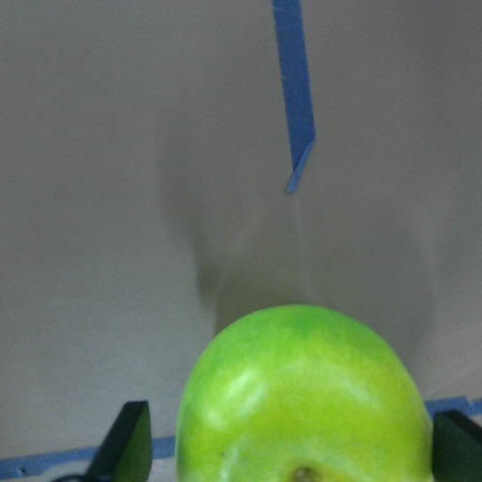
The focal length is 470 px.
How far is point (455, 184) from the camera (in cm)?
17.6
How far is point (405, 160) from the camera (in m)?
0.17
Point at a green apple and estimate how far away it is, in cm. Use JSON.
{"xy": [297, 396], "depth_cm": 14.1}
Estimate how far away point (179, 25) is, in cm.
16.6
